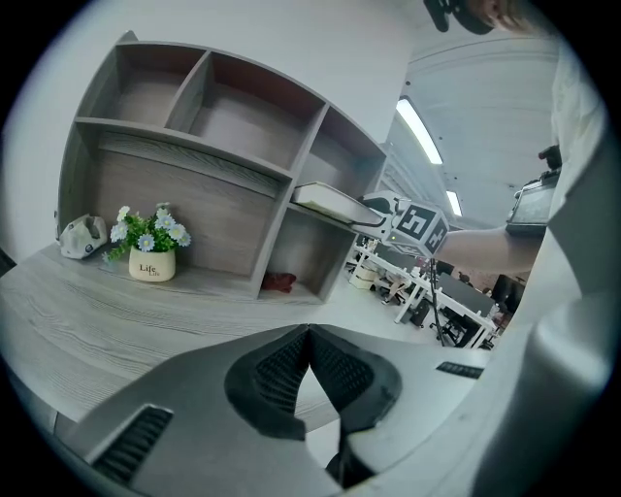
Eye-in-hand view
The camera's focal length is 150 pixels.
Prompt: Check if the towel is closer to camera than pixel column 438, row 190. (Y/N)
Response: I don't see any towel in this image.

Prompt: Give the pixel coordinates of a book.
Response: column 331, row 200

